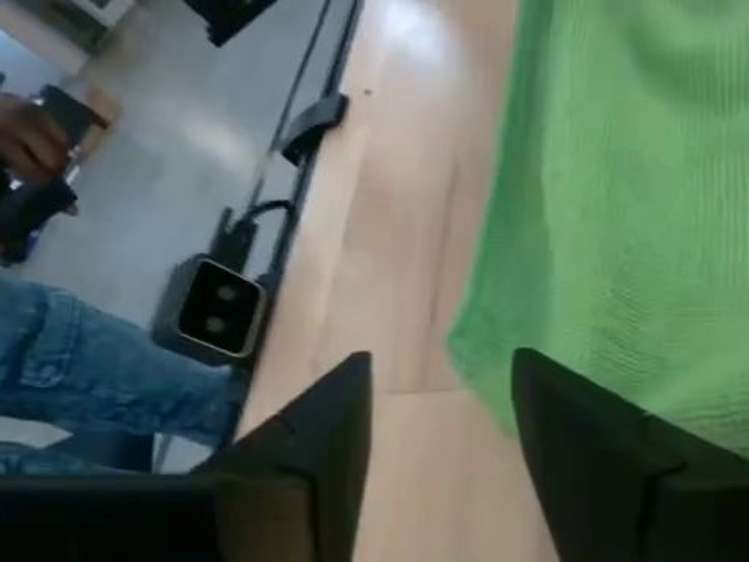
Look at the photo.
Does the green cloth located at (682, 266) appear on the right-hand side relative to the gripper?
yes
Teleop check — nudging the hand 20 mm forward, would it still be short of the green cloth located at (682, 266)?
yes
